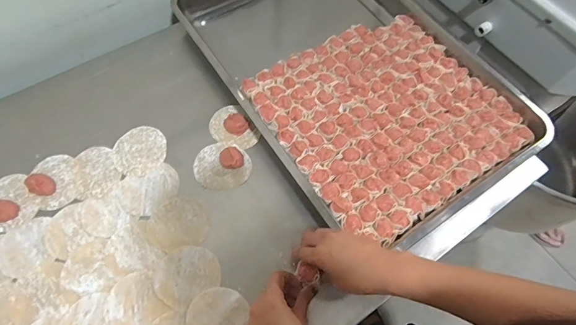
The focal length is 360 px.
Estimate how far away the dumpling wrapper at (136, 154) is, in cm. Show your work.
Edges: (112, 150), (167, 150)
True size ≈ 8.6 cm
Size in the image = 167 − 112 = 55 px
Depth = focal length × true size ÷ size in the image = 360 × 8.6 ÷ 55 = 56.3 cm
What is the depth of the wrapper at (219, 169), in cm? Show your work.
Edges: (193, 166), (252, 166)
True size ≈ 9.2 cm
Size in the image = 252 − 193 = 59 px
Depth = focal length × true size ÷ size in the image = 360 × 9.2 ÷ 59 = 56.1 cm
